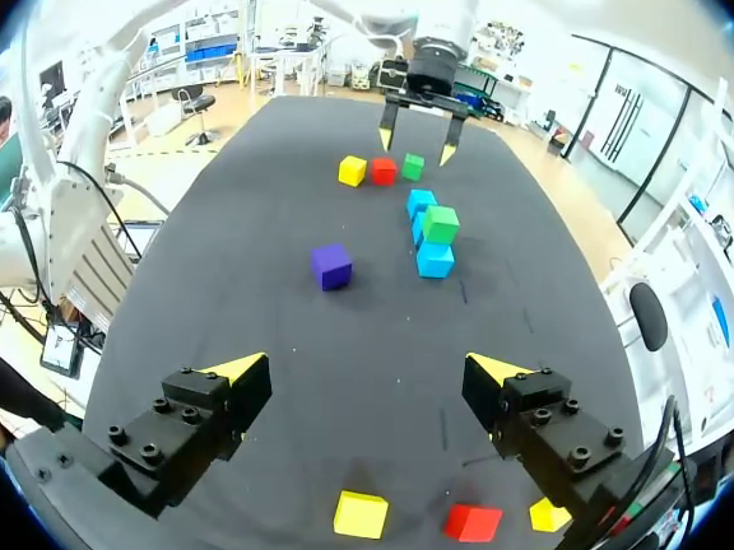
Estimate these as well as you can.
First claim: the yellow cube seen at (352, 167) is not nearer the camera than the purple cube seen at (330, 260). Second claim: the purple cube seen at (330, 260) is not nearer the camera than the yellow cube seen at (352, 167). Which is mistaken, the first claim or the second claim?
The second claim
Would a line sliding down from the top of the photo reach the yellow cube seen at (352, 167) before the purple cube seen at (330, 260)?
Yes
